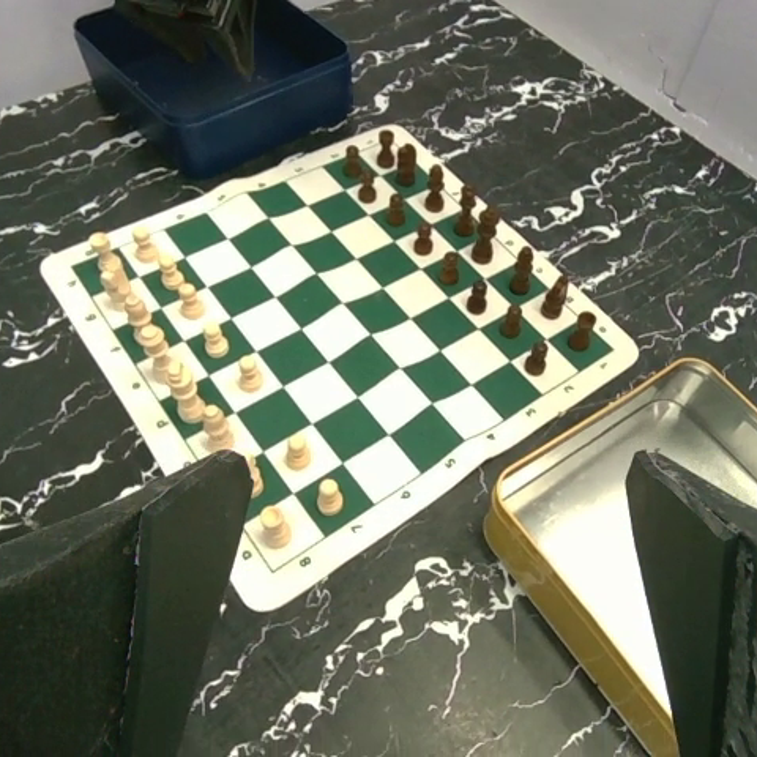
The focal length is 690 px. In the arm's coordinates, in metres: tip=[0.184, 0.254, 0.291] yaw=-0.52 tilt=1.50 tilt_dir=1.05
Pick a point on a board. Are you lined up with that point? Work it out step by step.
Board: at (410, 395)
Where the gripper would land, going straight down: (410, 712)
Gap right in the picture ≈ -0.008 m
Gap up in the picture ≈ 0.205 m
Picture right, in the arm's axes = (cos(yaw), sin(yaw)) = (cos(-0.52), sin(-0.52)) = (0.868, -0.497)
Picture up, in the arm's axes = (-sin(yaw), cos(yaw)) = (0.497, 0.868)
Move = gap right × picture right + gap up × picture up = -0.008 × (0.868, -0.497) + 0.205 × (0.497, 0.868) = (0.095, 0.182) m
Goal = tip + move = (0.184, 0.254) + (0.095, 0.182) = (0.279, 0.436) m
Distance to move = √(0.095² + 0.182²) = 0.205 m
Lined up (within 0.02 m)? 0.205 ≥ 0.02, so no
